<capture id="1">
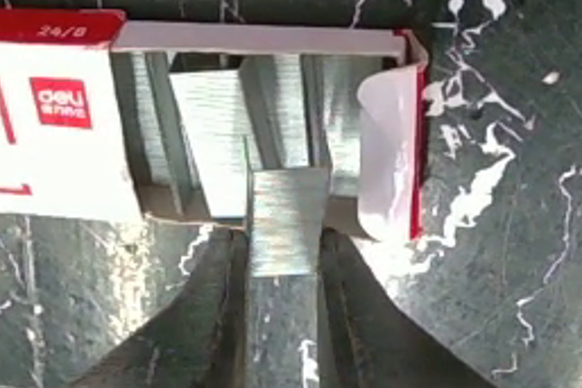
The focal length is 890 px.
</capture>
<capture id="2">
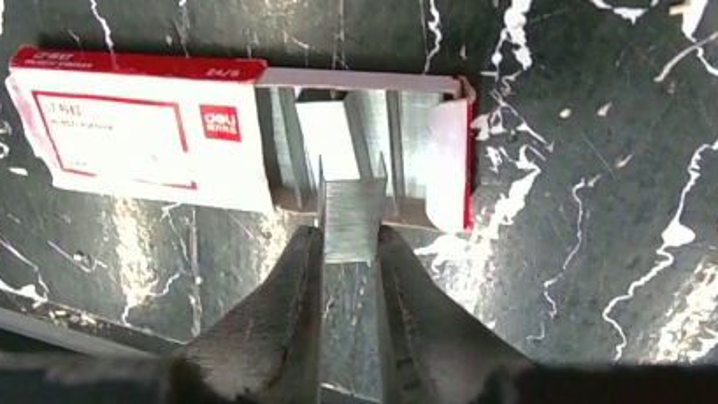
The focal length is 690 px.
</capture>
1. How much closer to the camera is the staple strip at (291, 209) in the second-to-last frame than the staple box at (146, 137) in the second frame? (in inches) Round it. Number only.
1
